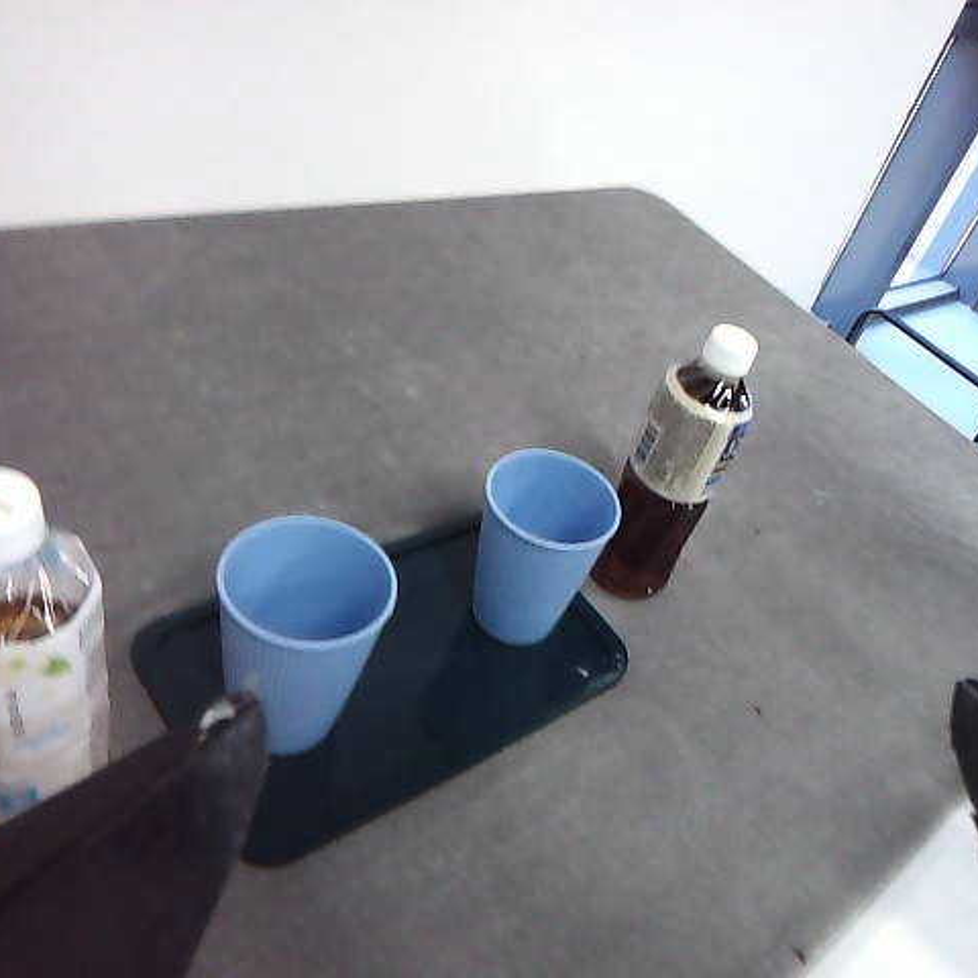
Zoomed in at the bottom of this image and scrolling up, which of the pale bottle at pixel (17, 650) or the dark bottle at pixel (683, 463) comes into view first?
the pale bottle

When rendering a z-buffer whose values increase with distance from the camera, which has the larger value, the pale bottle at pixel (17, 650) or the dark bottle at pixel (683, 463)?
the dark bottle

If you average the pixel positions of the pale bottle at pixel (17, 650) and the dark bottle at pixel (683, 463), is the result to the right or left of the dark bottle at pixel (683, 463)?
left

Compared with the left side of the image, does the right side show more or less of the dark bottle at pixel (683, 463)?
more

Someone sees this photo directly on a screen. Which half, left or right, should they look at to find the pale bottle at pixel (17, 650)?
left

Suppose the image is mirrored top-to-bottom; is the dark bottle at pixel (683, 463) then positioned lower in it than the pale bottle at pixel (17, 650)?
yes

